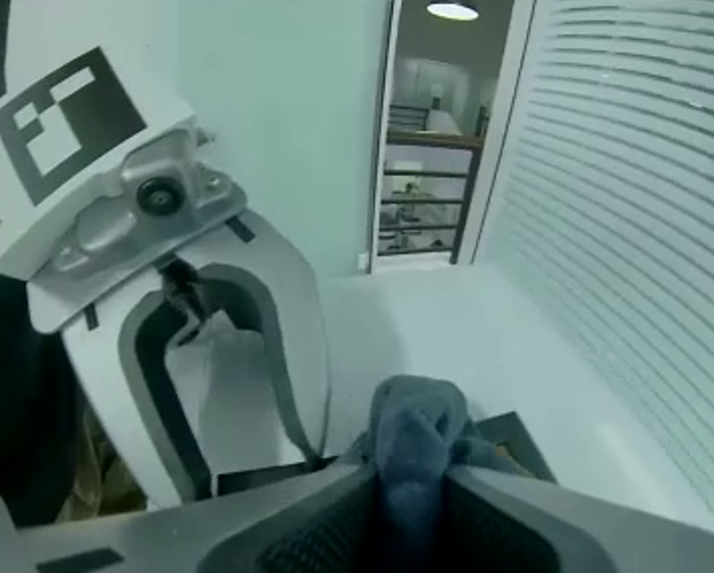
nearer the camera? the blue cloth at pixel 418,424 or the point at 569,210 blue cloth at pixel 418,424
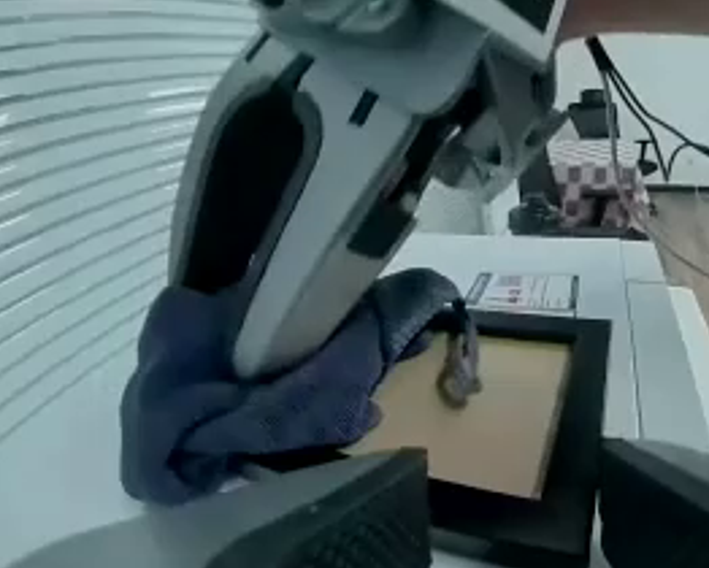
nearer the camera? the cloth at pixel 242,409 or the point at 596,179 cloth at pixel 242,409
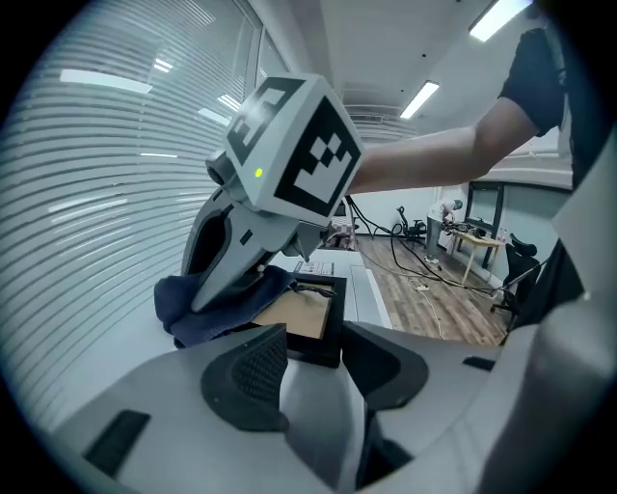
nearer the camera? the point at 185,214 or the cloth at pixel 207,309 cloth at pixel 207,309
